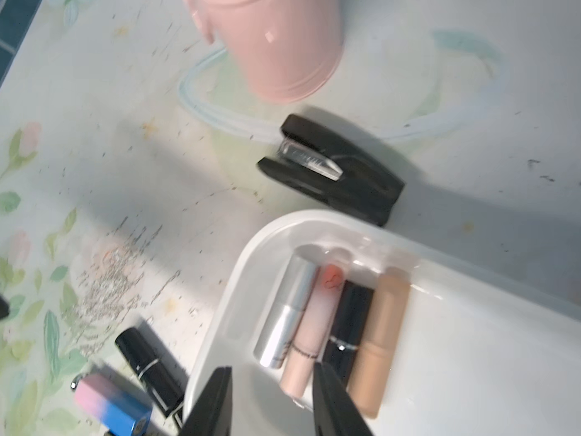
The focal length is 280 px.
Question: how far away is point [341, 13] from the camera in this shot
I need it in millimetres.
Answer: 252 mm.

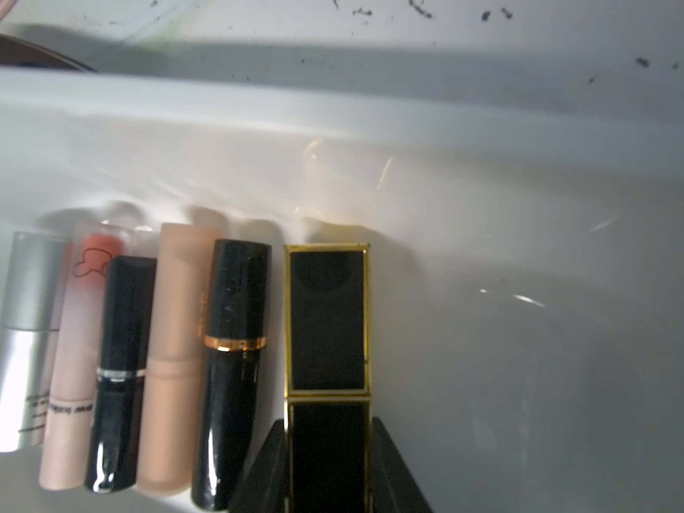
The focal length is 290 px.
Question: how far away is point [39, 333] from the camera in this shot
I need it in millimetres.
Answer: 95 mm.

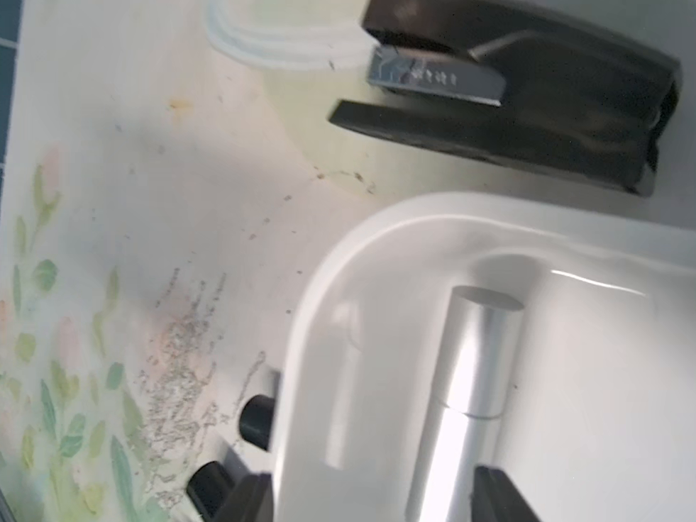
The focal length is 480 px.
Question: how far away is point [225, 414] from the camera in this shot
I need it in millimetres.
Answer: 259 mm.

